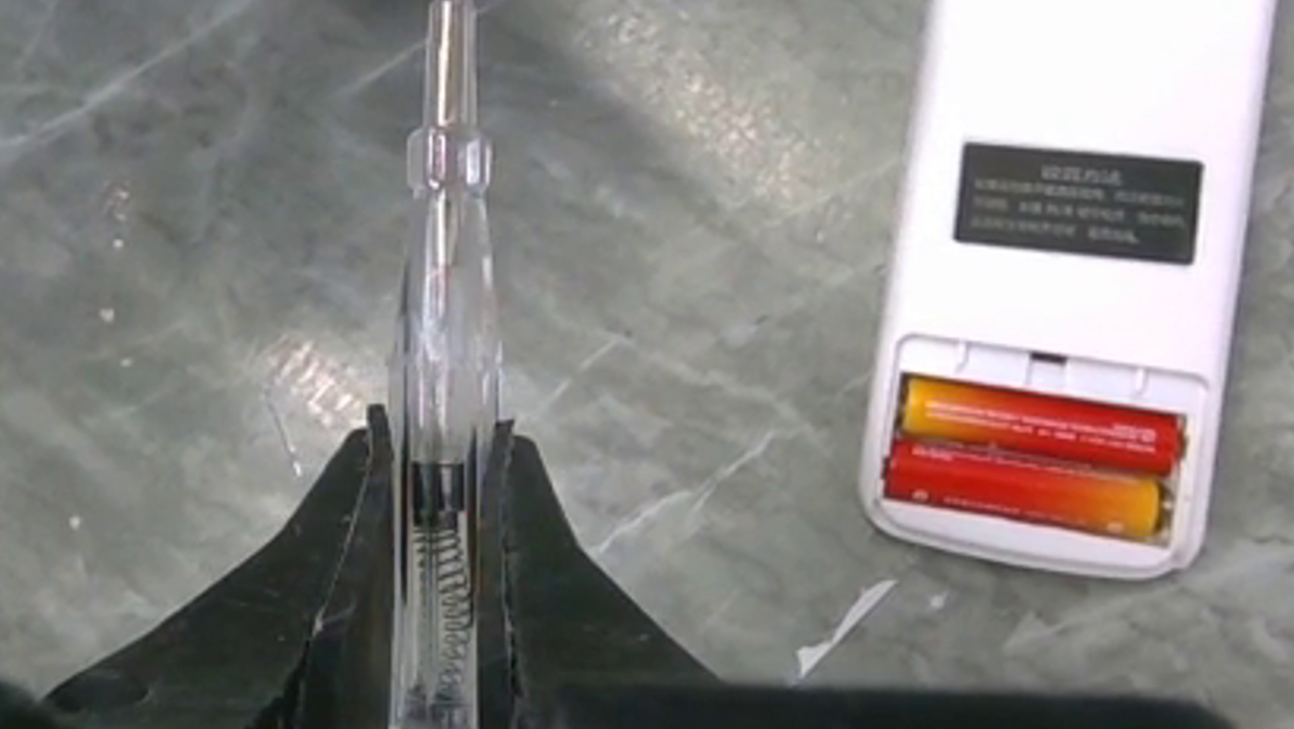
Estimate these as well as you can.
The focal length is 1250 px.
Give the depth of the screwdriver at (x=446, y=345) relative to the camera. 14.8 centimeters
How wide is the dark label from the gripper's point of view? 1.6 centimeters
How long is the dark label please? 3.6 centimeters
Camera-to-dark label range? 20.5 centimeters
